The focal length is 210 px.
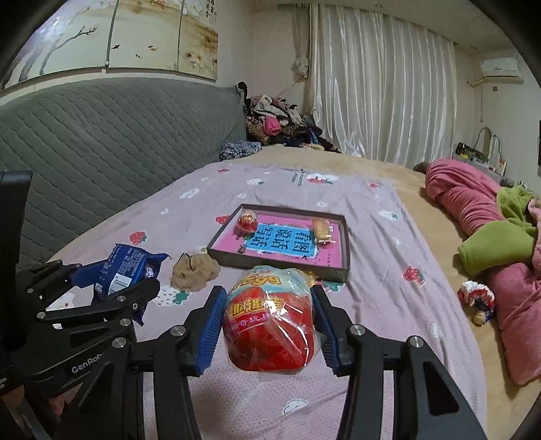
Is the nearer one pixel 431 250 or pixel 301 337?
pixel 301 337

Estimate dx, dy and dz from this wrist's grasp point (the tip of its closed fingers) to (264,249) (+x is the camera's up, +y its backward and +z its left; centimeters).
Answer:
(0.7, -34.6, 1.1)

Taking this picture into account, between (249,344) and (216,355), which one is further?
(216,355)

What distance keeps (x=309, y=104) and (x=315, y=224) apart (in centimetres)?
241.8

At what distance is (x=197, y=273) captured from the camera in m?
0.36

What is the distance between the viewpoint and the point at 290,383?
21.5 centimetres

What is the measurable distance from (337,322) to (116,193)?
2.811 ft

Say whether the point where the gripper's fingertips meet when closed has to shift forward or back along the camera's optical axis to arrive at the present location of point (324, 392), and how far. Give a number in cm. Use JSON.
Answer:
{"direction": "forward", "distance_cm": 7.3}

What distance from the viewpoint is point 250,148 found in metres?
1.41

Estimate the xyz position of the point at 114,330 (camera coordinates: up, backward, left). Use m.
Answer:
(-0.050, -0.079, 0.082)

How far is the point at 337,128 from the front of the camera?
2.20m

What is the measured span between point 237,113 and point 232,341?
6.030 feet

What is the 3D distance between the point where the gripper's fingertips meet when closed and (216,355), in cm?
18.9

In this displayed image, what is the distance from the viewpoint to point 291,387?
0.21 meters

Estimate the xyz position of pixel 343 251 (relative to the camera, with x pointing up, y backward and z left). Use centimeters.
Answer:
(-3.5, -45.5, -17.2)

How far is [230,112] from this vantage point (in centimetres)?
144.0

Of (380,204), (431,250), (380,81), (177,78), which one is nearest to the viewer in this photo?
(431,250)

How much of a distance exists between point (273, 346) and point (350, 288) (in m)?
0.33

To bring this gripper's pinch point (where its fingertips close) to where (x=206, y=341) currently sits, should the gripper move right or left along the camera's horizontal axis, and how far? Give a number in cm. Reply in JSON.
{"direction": "left", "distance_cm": 2.6}

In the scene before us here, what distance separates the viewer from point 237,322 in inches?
3.43

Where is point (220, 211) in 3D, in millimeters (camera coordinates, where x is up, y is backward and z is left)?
(78, -626, 147)

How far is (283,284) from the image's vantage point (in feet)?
0.33

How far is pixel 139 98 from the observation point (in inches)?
25.29

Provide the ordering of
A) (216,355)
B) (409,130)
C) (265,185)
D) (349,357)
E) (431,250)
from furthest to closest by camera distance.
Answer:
(409,130) > (265,185) > (431,250) > (216,355) > (349,357)

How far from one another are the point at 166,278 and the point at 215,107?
52.82 inches

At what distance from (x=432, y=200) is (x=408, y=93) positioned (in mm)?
2195
